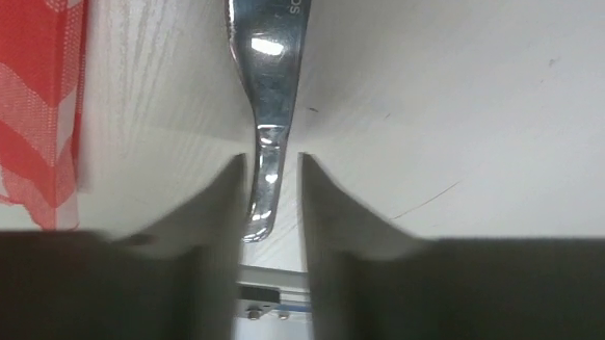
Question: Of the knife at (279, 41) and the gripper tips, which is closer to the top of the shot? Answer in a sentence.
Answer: The knife at (279, 41) is nearer the top of the shot than the gripper tips.

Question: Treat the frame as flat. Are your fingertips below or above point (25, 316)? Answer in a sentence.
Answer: The fingertips appear above point (25, 316) in the frame.

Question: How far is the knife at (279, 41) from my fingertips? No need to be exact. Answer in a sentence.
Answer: The gap between the jaw tips and the knife at (279, 41) is about 6 cm.

